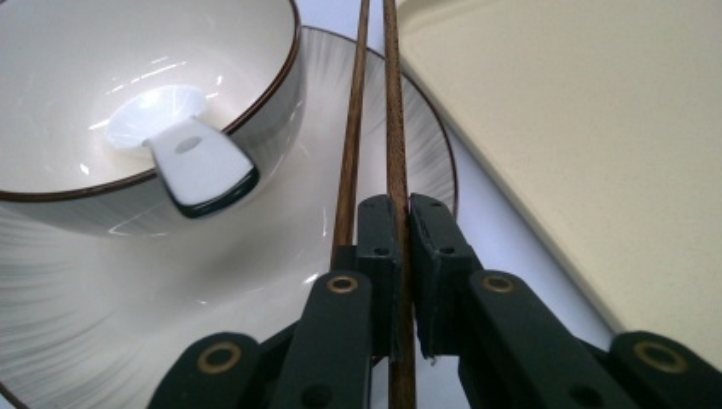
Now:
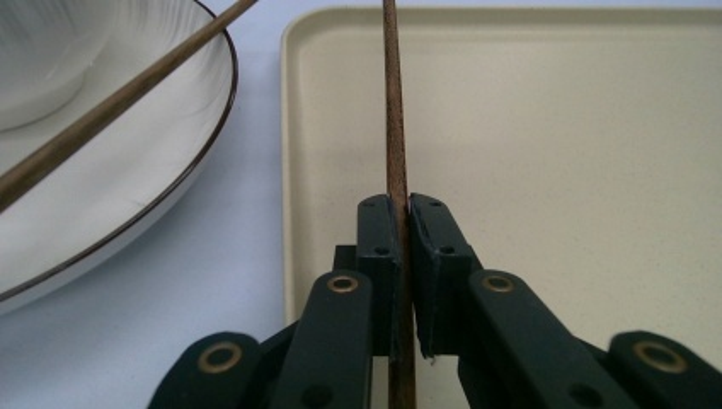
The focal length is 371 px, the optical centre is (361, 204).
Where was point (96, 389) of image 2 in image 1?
hidden
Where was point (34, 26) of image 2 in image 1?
[301, 102]
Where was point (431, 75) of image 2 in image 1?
[515, 34]
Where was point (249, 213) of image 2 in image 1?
[459, 195]
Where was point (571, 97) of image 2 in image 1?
[631, 18]
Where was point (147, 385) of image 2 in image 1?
hidden
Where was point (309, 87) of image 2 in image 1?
[430, 77]
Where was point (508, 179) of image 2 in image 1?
[624, 105]
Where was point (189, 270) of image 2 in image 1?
hidden
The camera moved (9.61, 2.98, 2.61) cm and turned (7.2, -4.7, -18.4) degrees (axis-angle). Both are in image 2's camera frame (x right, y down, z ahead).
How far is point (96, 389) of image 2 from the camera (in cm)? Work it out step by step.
Same point in image 1: hidden, so can't triangulate
Depth by eye ≈ 10.1 cm
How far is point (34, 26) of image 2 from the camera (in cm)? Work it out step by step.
Same point in image 1: (301, 102)
Lens distortion: small
With the camera's turn undone = (301, 102) rotated by (-7.2, 4.7, 18.4) degrees = (359, 142)
Shift in x = 359 - 34 = 325 px
Pixels from centre = 359 - 361 = -2 px
Depth = (focal length · move right - pixels from centre · move ahead) / shift = (371 · 9.61 - (-2) · 2.61) / 325 = (3565.31 - (-5.22)) / 325 = 3570.53 / 325 = 11.0 cm
